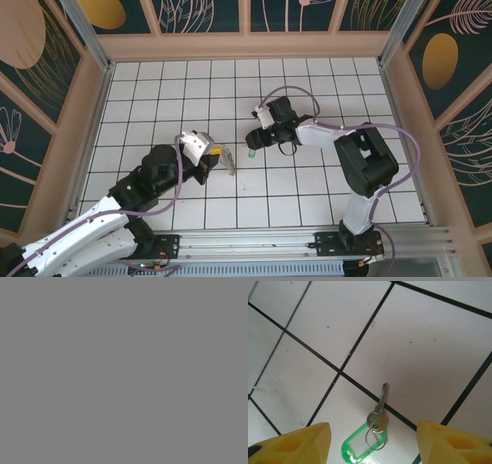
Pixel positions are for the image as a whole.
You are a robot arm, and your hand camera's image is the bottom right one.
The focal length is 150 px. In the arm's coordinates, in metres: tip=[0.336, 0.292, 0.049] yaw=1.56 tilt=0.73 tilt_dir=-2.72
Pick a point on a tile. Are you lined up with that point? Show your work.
Tile: pixel (419, 357)
Where the gripper would land if it went straight down: (387, 422)
Error right in the picture ≈ 0.029 m
Error up in the picture ≈ 0.052 m
Picture right, in the arm's axes = (cos(yaw), sin(yaw)) = (cos(1.56), sin(1.56)) = (0.011, 1.000)
Picture up, in the arm's axes = (-sin(yaw), cos(yaw)) = (-1.000, 0.011)
Move = error right * picture right + error up * picture up = 0.029 * (0.011, 1.000) + 0.052 * (-1.000, 0.011) = (-0.052, 0.030) m
New position = tip + move = (0.336, 0.292) + (-0.052, 0.030) = (0.284, 0.322) m
Distance to move = sqrt((-0.052)^2 + 0.030^2) = 0.060 m
Lined up (within 0.02 m)? 0.060 >= 0.02, so no
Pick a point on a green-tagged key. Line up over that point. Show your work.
Green-tagged key: pixel (379, 411)
Where the gripper would land if it went straight down: (387, 422)
Error right in the picture ≈ -0.007 m
Error up in the picture ≈ 0.010 m
Picture right, in the arm's axes = (cos(yaw), sin(yaw)) = (cos(1.56), sin(1.56)) = (0.011, 1.000)
Picture up, in the arm's axes = (-sin(yaw), cos(yaw)) = (-1.000, 0.011)
Move = error right * picture right + error up * picture up = -0.007 * (0.011, 1.000) + 0.010 * (-1.000, 0.011) = (-0.010, -0.007) m
New position = tip + move = (0.336, 0.292) + (-0.010, -0.007) = (0.326, 0.285) m
Distance to move = sqrt((-0.010)^2 + (-0.007)^2) = 0.012 m
Lined up before moving (within 0.02 m)? 0.012 < 0.02, so yes
